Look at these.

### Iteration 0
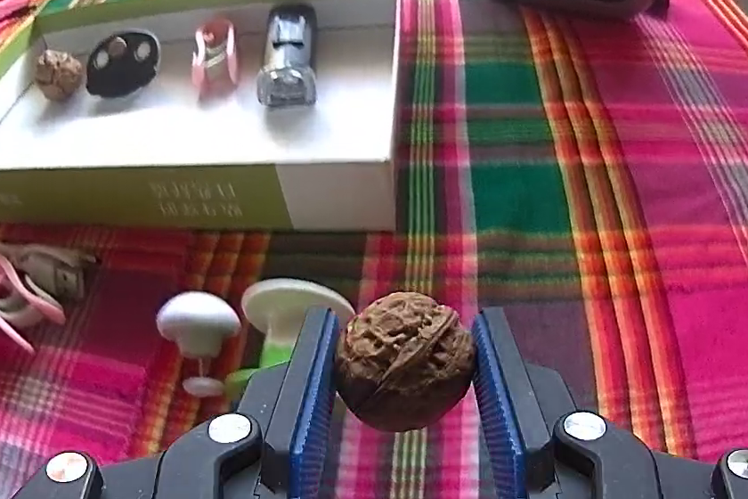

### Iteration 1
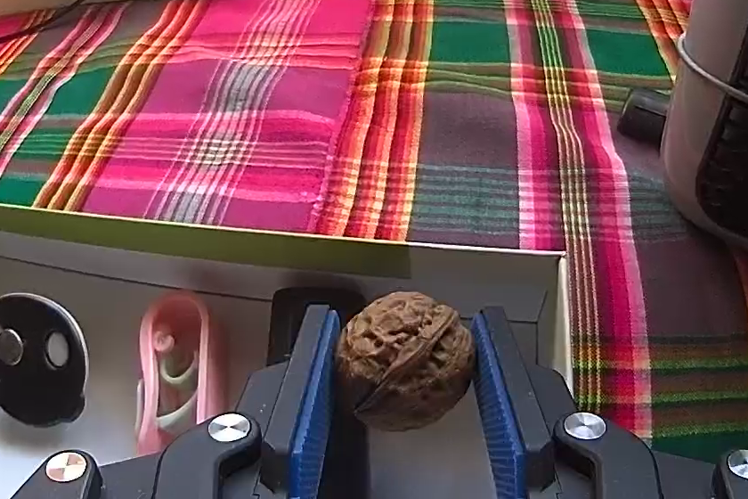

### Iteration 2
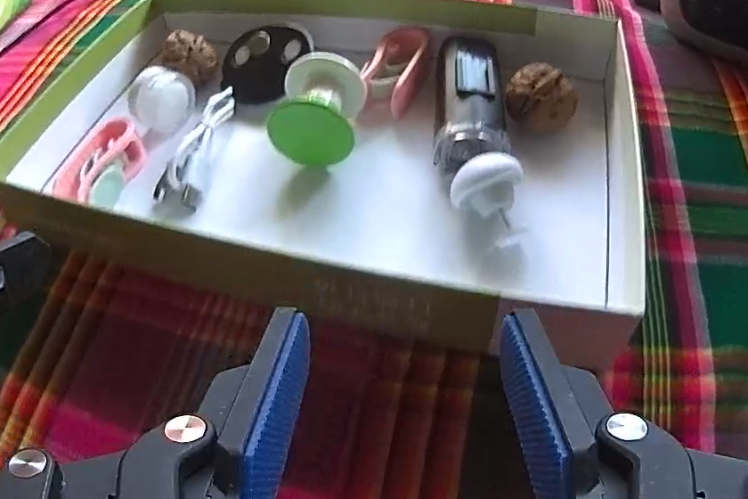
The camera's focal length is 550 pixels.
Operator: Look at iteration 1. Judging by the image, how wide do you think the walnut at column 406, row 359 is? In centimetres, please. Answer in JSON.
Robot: {"answer_cm": 2.8}
